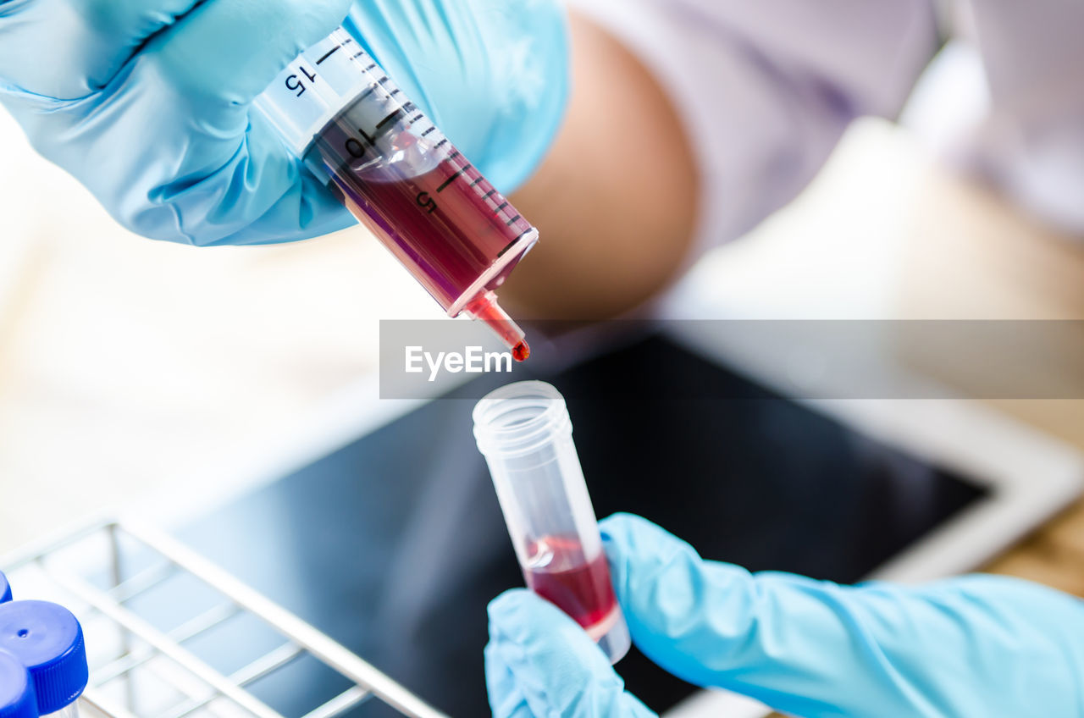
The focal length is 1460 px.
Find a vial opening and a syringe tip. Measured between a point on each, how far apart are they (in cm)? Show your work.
Vial opening: at (521, 417), depth ≈ 28.0 cm
Syringe tip: at (499, 324), depth ≈ 26.2 cm
Difference across the image ≈ 1.8 cm
Depth difference = 28.0 − 26.2 = 1.8 cm
Distance = √(difference across the image² + depth difference²) = √(1.8² + 1.8²) = 2.5 cm
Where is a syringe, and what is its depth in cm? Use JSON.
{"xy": [402, 178], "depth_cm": 26.3}
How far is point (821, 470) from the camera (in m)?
0.382
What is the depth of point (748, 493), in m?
0.377
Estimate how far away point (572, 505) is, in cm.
27.9
